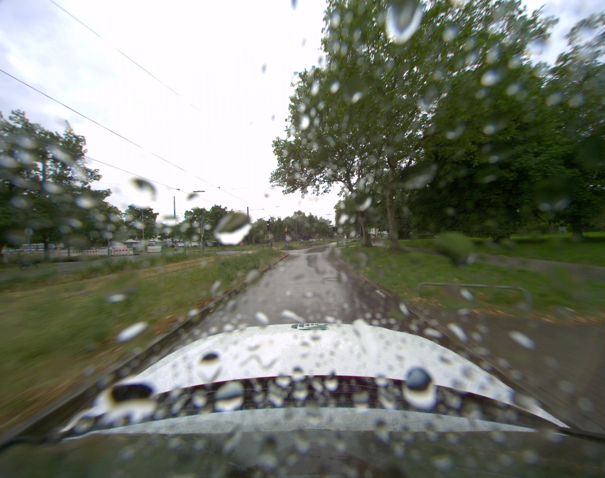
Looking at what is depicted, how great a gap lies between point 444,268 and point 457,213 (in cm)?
1359

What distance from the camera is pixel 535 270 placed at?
717cm

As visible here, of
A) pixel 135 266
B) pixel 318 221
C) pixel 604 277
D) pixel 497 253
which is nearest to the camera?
pixel 604 277

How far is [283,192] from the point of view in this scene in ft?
70.0

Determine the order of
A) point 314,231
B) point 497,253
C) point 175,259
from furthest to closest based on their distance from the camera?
point 314,231 > point 175,259 > point 497,253

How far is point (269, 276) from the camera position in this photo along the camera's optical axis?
9454 mm

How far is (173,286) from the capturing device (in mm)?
6412

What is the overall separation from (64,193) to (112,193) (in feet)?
25.7

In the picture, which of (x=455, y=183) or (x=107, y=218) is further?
(x=107, y=218)

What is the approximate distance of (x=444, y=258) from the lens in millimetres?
10602

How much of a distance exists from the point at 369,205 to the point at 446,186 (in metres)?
6.72

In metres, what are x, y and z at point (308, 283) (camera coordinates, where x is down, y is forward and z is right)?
(1.59, 7.93, 0.06)

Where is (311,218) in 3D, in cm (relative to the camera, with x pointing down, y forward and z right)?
(-459, 5355, 124)

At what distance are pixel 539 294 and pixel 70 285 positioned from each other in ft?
49.7

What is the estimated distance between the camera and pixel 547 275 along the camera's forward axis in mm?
6275

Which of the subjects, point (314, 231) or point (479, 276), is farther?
point (314, 231)

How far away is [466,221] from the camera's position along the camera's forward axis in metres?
18.1

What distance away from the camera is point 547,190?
55.1 feet

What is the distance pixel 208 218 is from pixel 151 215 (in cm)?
1268

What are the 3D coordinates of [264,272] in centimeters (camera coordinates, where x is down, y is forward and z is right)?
(161, 1071, -200)

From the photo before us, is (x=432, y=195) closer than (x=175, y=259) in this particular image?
No

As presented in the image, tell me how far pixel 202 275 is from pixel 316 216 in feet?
175

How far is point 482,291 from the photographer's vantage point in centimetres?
544
